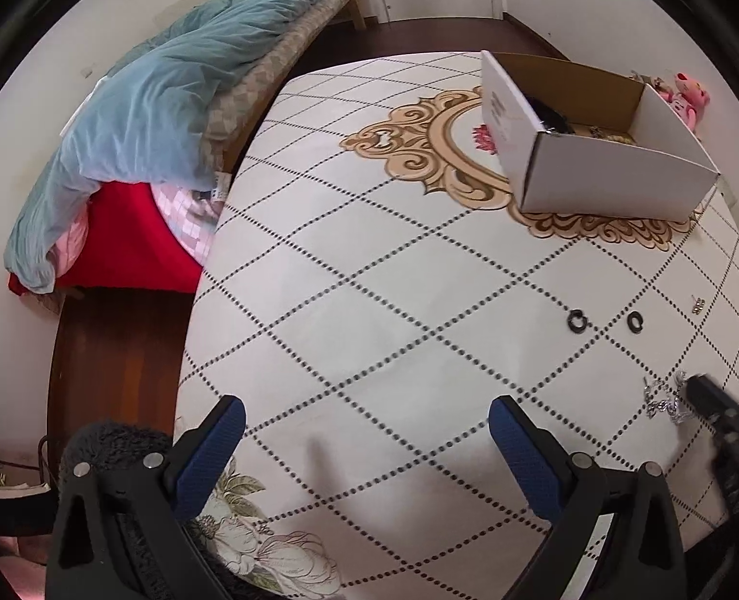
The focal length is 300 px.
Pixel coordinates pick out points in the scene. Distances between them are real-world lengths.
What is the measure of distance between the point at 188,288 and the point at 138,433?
0.427 meters

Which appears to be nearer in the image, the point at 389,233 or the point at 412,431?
the point at 412,431

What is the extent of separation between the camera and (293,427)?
0.517ft

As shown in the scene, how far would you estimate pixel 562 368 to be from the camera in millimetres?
137

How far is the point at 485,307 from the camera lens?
0.525 ft

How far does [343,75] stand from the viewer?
307mm

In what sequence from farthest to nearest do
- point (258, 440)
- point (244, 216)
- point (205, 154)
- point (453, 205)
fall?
point (205, 154), point (244, 216), point (453, 205), point (258, 440)

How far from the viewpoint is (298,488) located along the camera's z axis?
5.62 inches

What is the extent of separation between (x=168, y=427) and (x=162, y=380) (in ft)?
0.474

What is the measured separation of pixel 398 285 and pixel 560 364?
0.349 feet

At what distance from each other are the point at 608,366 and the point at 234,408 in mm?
193

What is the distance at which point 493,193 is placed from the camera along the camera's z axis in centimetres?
18.8

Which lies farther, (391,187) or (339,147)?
(339,147)

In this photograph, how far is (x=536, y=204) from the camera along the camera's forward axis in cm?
16.5

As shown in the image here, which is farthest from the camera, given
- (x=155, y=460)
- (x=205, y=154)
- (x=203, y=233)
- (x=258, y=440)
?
(x=203, y=233)

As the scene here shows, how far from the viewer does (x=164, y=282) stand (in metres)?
0.530

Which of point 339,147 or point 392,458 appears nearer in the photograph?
point 392,458

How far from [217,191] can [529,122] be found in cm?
37.9

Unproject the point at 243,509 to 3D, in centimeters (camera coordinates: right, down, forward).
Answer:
(-8.0, 13.3, 14.2)

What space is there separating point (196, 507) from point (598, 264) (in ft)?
0.774

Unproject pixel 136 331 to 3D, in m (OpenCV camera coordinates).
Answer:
(-0.813, 0.103, 0.796)

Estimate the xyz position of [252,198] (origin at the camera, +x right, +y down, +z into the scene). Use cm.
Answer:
(-10.4, -9.1, 23.9)

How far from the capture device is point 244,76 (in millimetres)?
398
